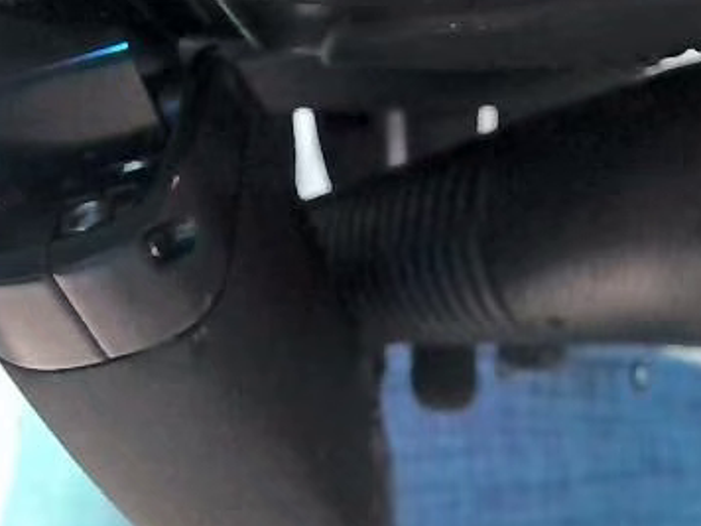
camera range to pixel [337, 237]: 79 millimetres
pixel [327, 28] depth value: 62 millimetres
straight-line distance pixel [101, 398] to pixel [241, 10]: 41 millimetres
